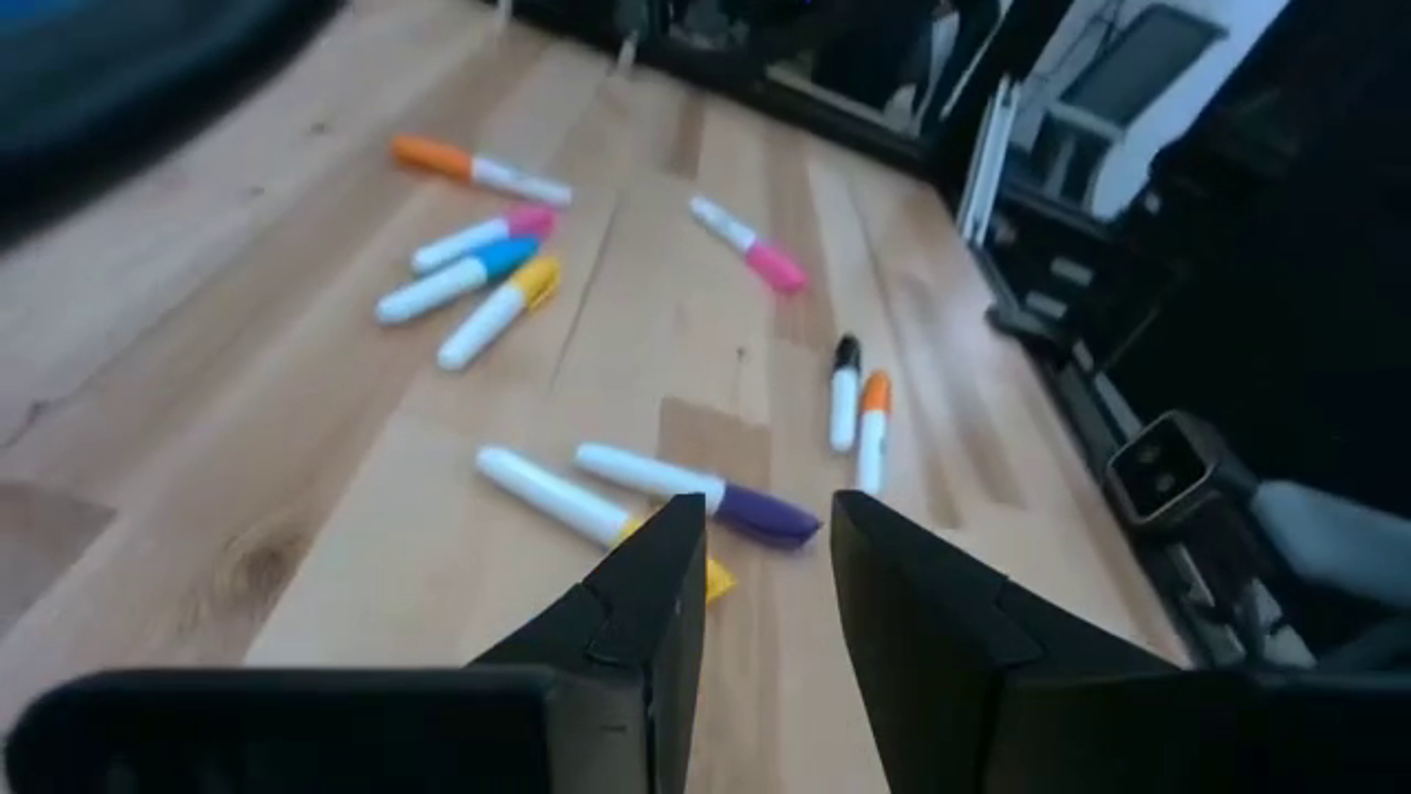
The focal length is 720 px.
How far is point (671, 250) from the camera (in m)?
0.383
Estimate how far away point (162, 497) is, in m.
0.180
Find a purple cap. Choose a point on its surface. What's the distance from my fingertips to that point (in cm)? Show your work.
Where the fingertips would meet: pixel (776, 528), depth ≈ 11.0 cm
Purple cap: pixel (781, 526), depth ≈ 24.4 cm
Forward = object depth - fingertip depth = 24.4 - 11.0 = 13.4 cm
Right of the fingertips ≈ 1.4 cm
Down from the fingertips ≈ 2.3 cm
Straight-line distance = √(forward² + right² + down²) = √(13.4² + 1.4² + 2.3²) = 13.7 cm
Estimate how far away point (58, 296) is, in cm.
21.3
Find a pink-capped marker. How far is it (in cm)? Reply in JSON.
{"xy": [772, 263], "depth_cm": 40.2}
